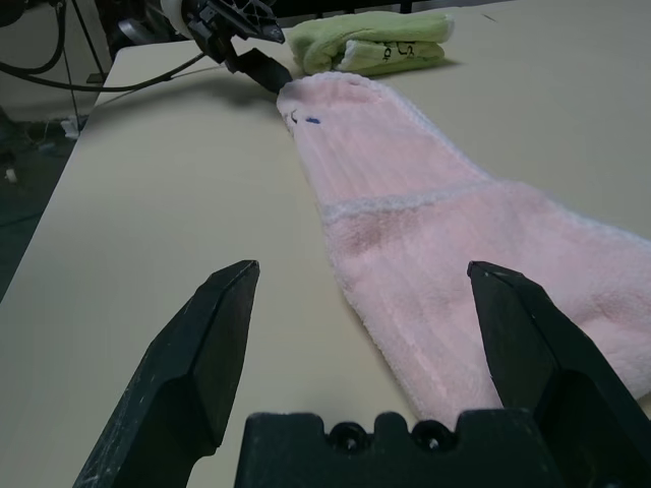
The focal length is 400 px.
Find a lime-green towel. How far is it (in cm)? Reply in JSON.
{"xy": [371, 43], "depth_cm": 43.4}
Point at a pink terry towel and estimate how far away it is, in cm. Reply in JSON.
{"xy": [410, 210], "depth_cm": 22.7}
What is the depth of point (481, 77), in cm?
46.1
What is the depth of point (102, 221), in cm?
26.0
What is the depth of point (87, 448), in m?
0.150
